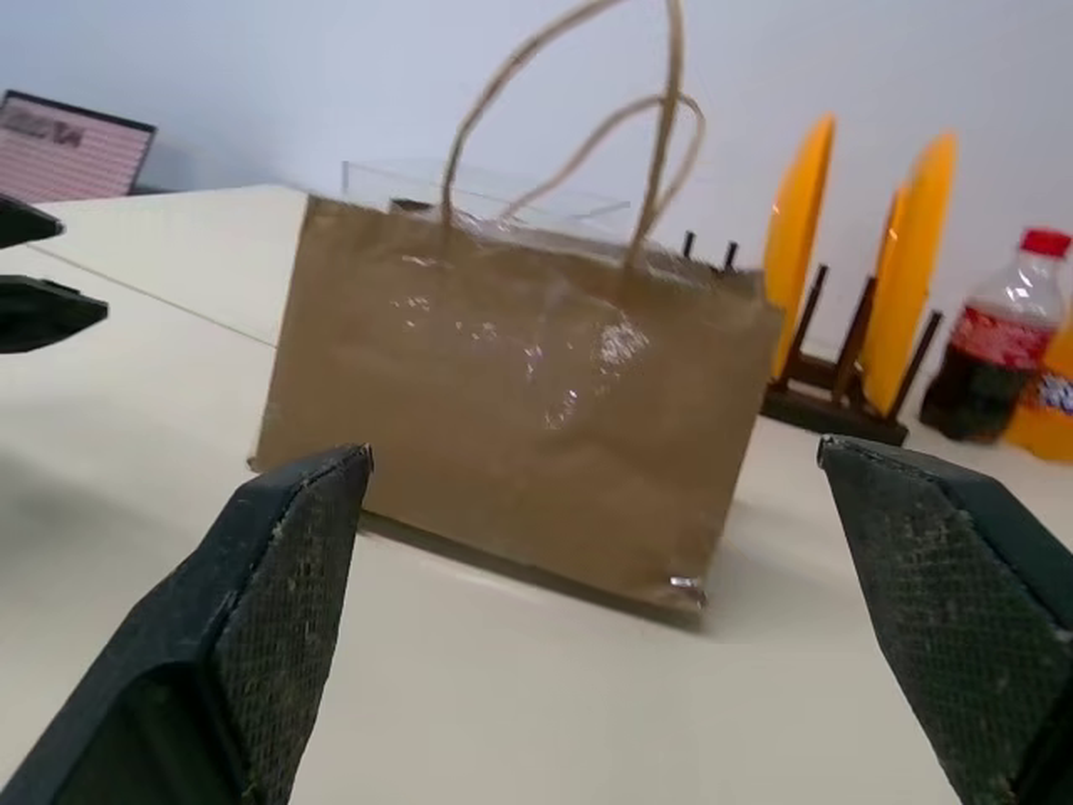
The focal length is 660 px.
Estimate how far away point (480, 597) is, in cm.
26.8
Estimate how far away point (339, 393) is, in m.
0.289
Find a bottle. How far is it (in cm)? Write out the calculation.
Location: (1011, 317)
Opposite edges: (949, 437), (1055, 231)
Apparent size = √((1055 - 949)² + (437 - 231)²) = 232 px
True size ≈ 15.9 cm
Distance = focal length · true size / apparent size = 660 · 15.9 / 232 = 45.2 cm
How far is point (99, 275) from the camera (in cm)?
50.4
